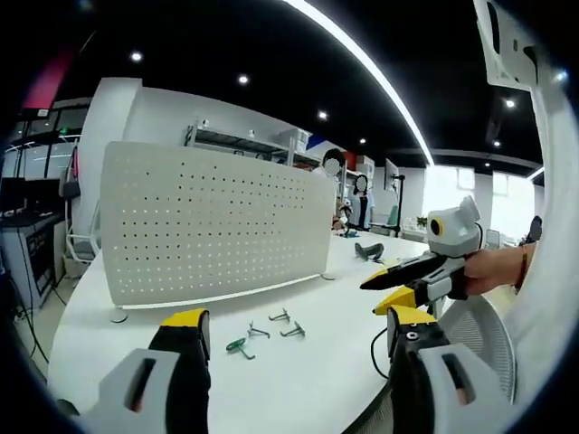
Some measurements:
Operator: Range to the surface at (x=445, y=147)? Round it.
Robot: 3.71 metres
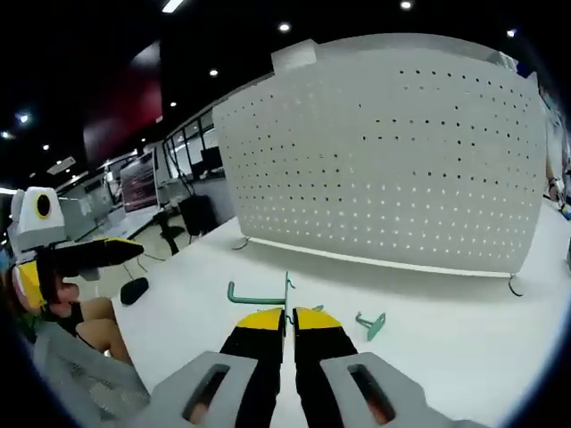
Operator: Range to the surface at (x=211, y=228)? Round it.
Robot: 2.49 metres
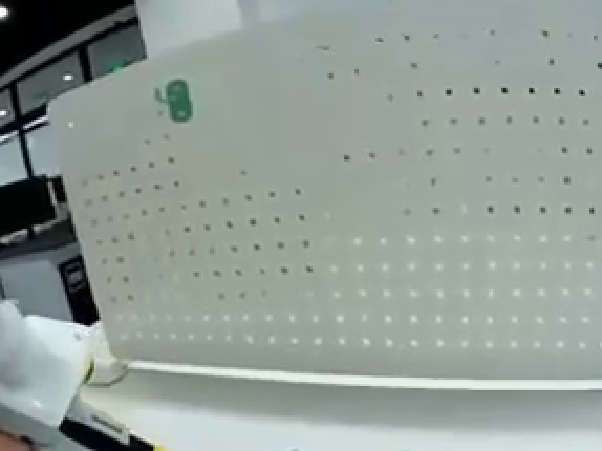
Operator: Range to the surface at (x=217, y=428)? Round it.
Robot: 0.39 metres
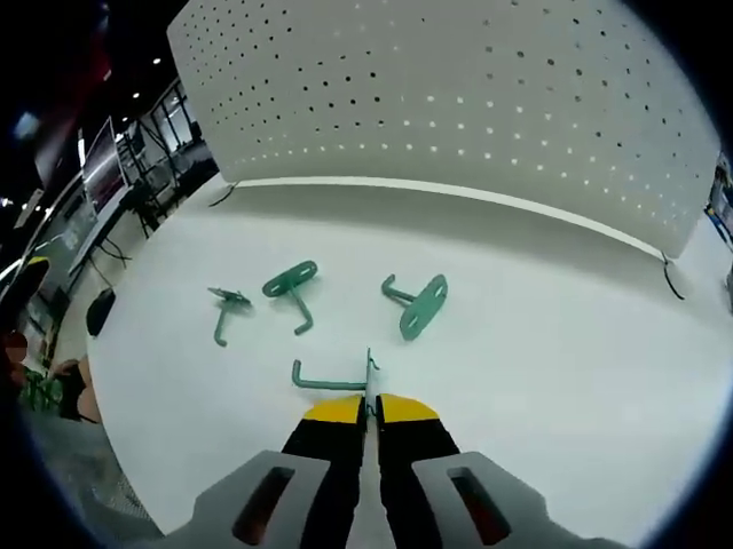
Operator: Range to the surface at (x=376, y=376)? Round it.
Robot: 0.13 metres
